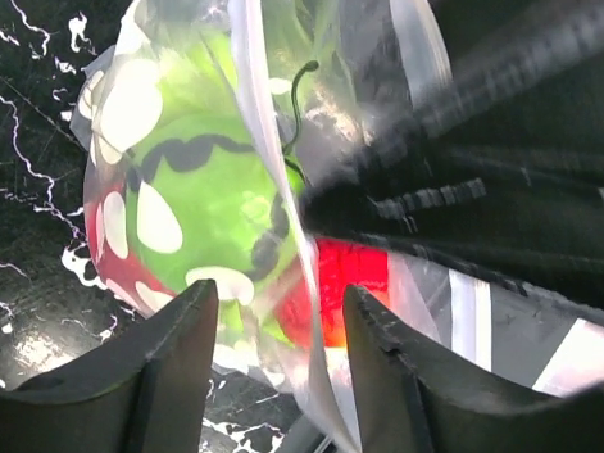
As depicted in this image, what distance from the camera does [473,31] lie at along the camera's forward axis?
0.147 m

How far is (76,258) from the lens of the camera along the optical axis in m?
0.311

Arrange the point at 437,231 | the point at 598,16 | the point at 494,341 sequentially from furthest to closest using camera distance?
the point at 494,341 > the point at 437,231 > the point at 598,16

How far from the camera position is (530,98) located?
75 millimetres

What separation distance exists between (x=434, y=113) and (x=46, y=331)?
11.80 inches

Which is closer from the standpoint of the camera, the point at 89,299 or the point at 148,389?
the point at 148,389

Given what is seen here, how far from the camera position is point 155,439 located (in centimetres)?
8.7

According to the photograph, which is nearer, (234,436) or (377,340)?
(377,340)

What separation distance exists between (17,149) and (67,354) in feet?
0.431

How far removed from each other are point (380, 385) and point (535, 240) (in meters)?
0.040

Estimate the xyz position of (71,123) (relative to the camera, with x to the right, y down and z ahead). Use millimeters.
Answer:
(-143, -64, 305)

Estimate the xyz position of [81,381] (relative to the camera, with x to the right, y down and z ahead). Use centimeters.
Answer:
(-3.3, 2.3, 7.3)

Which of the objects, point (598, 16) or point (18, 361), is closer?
point (598, 16)

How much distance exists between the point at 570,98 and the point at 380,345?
5.5cm

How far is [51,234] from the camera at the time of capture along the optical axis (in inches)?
12.04

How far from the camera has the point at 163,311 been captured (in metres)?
0.116

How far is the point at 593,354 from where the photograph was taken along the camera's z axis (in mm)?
461

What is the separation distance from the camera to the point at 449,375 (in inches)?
3.35

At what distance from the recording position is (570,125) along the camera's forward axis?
0.075 m

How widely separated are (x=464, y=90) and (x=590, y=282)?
0.041 metres

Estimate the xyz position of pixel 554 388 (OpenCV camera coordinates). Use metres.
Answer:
(0.225, 0.144, 0.447)

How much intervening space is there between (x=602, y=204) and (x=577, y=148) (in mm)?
11

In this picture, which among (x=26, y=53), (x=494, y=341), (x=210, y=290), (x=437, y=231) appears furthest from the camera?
(x=494, y=341)
